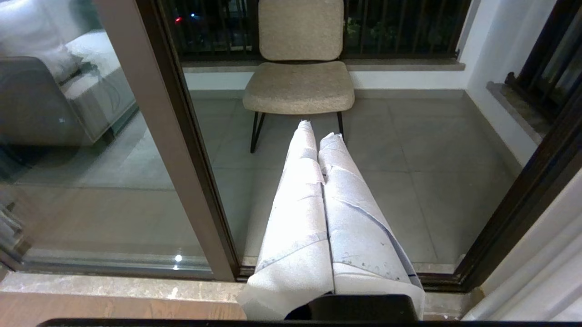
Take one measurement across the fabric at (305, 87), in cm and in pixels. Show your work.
True size ≈ 58.2 cm
Opposite edges: (245, 89), (353, 87)
Apparent size = √((353 − 245)² + (89 − 87)²) = 108 px
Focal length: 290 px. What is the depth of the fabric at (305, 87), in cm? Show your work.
Depth = focal length × true size ÷ apparent size = 290 × 58.2 ÷ 108 = 156.3 cm
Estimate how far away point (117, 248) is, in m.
1.128
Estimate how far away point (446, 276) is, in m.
1.136
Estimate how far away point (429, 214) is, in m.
1.423
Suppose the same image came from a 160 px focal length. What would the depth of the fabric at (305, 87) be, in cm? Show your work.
Depth = focal length × true size ÷ apparent size = 160 × 58.2 ÷ 108 = 86.2 cm
